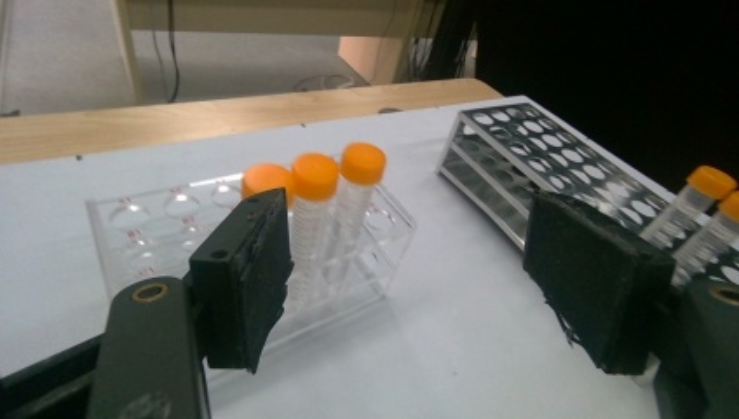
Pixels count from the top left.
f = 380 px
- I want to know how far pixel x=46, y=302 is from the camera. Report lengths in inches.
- 8.4 inches
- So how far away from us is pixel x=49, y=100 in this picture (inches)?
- 56.0 inches
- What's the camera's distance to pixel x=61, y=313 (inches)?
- 8.4 inches
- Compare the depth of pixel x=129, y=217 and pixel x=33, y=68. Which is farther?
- pixel x=33, y=68
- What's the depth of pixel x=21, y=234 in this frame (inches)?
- 9.5 inches
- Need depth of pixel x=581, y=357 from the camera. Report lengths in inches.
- 10.6 inches
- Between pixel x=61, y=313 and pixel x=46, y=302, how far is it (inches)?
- 0.5 inches
